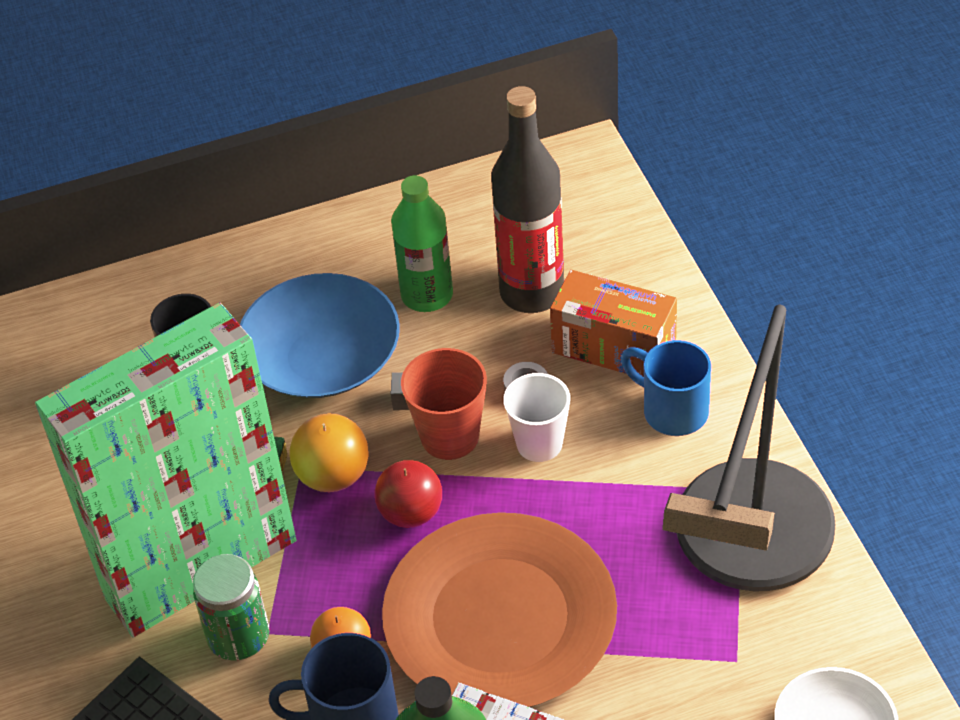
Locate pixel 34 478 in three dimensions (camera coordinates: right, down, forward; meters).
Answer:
(-0.488, 0.130, 2.223)

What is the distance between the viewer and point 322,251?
7.940ft

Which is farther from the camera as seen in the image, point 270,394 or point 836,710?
point 270,394

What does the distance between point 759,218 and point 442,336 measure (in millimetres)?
1472

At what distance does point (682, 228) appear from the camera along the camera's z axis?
3664 mm

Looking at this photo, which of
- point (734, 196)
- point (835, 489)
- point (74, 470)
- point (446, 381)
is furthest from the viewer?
point (734, 196)

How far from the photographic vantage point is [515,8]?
13.406 ft

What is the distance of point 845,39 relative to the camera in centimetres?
396.9

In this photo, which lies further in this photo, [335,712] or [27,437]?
[27,437]

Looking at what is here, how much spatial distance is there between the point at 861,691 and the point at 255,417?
25.49 inches

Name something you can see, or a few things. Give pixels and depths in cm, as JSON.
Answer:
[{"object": "mug", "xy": [673, 385], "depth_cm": 225.1}, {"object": "bottle", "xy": [527, 212], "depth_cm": 221.1}]

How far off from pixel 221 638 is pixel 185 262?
570mm

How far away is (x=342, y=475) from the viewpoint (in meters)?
2.141

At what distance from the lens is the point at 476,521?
213.2 cm

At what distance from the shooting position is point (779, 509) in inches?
83.31

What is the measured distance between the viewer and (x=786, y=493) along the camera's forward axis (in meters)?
2.129

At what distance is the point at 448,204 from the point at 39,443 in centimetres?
56.9

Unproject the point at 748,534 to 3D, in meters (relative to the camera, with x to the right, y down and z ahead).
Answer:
(0.226, 0.147, 1.706)
